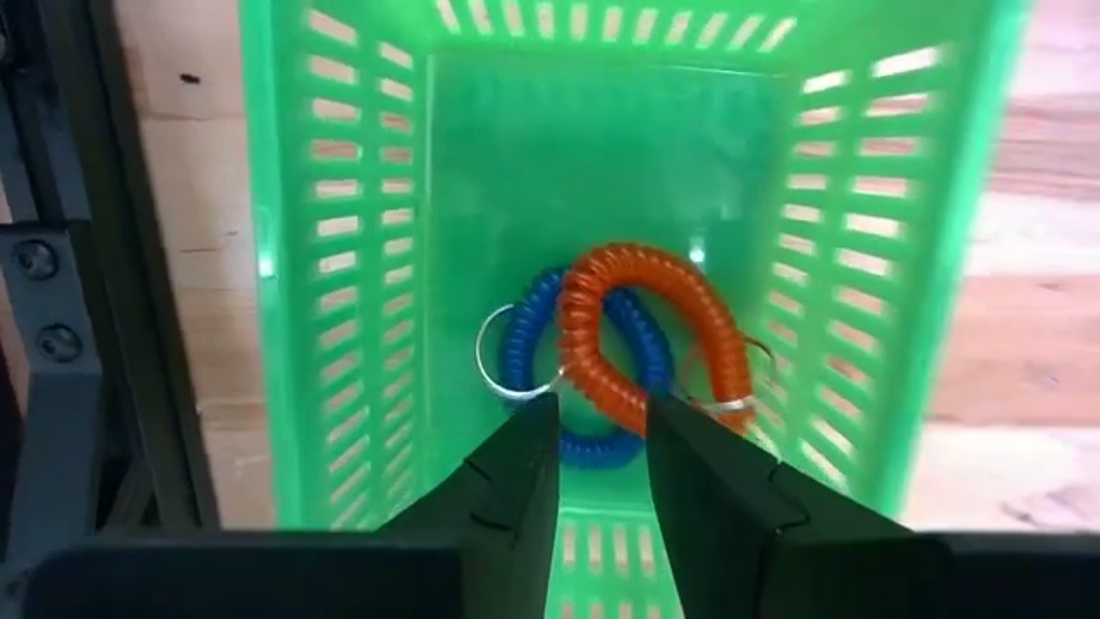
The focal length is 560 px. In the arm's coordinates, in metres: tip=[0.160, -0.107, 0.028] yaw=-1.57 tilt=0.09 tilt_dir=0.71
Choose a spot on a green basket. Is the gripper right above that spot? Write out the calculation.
Green basket: pixel (336, 258)
Going straight down, the gripper lands at: (603, 366)
Offset right in the image ≈ -0.055 m
Offset up in the image ≈ 0.029 m
Image right, in the arm's axes = (cos(yaw), sin(yaw)) = (cos(-1.57), sin(-1.57)) = (0.001, -1.000)
Image up, in the arm's axes = (-sin(yaw), cos(yaw)) = (1.000, 0.001)
Move = offset right × image right + offset up × image up = -0.055 × (0.001, -1.000) + 0.029 × (1.000, 0.001) = (0.029, 0.055) m
Goal = tip + move = (0.160, -0.107) + (0.029, 0.055) = (0.189, -0.052) m
Distance to move = √(0.029² + 0.055²) = 0.062 m
Lined up (within 0.02 m)? 0.062 ≥ 0.02, so no
